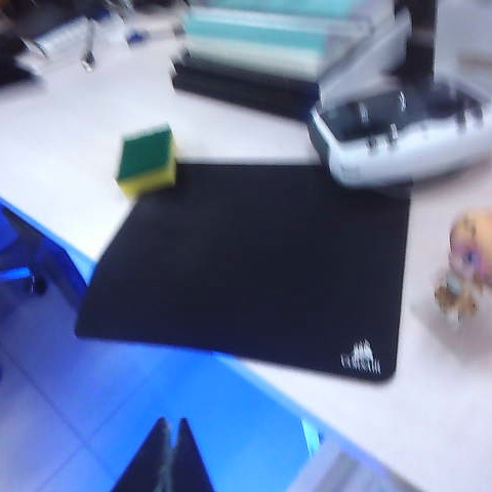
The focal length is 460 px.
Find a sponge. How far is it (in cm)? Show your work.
Position in the image: (149, 168)
Edges: (118, 170), (174, 154)
Apparent span = sqrt((174 - 118)^2 + (170 - 154)^2) = 58 px
True span ≈ 7.3 cm
Depth = focal length * true span / apparent span = 460 * 7.3 / 58 = 57.9 cm
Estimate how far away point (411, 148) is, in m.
0.442
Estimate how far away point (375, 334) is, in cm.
37.6
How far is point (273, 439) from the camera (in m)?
1.110
